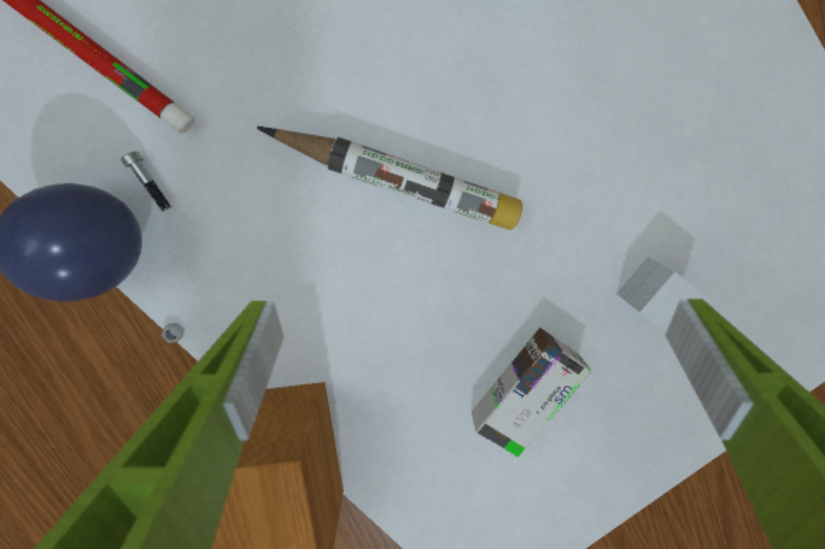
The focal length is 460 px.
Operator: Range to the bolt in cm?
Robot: 23.6 cm.
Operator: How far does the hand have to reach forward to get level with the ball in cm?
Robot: 7.0 cm.
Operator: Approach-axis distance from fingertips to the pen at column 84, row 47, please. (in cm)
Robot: 14.1 cm.
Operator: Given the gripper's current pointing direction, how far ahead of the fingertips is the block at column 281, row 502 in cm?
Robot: 1.4 cm.
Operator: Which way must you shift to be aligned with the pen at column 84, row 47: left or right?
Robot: Left.
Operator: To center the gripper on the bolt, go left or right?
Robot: Left.
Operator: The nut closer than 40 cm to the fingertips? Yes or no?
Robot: Yes.
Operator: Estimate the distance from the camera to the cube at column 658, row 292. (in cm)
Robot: 24.4 cm.
